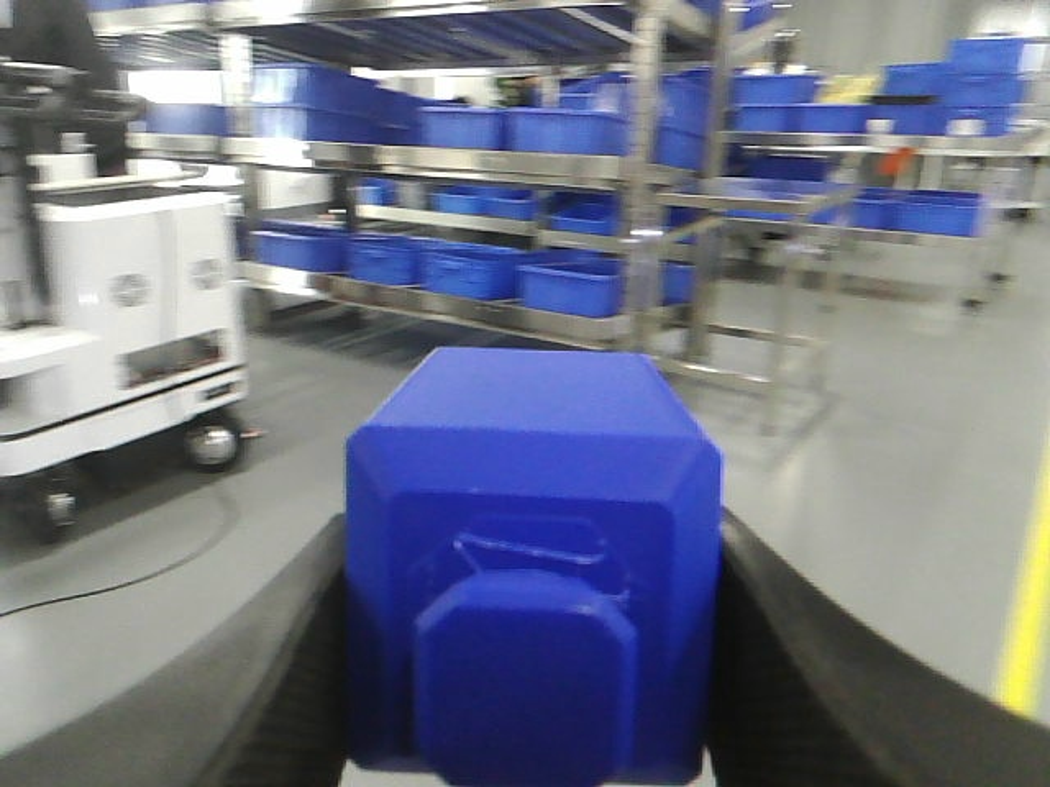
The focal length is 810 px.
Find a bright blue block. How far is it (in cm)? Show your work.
Pixel: (515, 471)
Opposite edges: (346, 565), (717, 572)
Span in pixels = √((717 - 346)² + (572 - 565)²) = 371 px
True span ≈ 4.7 cm
Depth = focal length · true span / span in pixels = 810 · 4.7 / 371 = 10.3 cm
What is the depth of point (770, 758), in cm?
8.6
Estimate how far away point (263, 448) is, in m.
2.633
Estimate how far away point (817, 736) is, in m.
0.075
